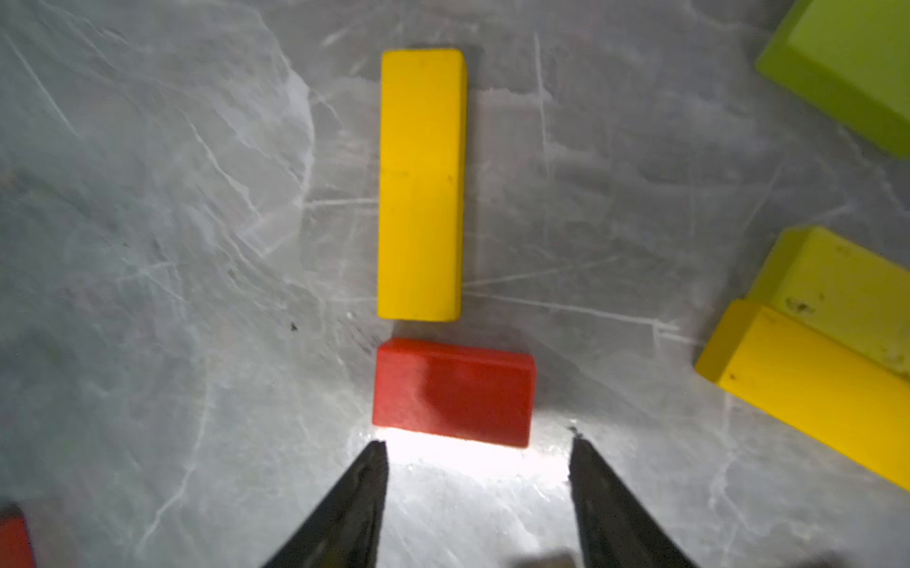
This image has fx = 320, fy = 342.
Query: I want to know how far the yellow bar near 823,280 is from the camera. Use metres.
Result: 0.105 metres.
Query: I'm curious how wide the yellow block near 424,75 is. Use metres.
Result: 0.030 metres.
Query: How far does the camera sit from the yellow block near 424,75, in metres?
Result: 0.113 metres.
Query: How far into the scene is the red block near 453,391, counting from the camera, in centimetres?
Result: 11.7 centimetres.
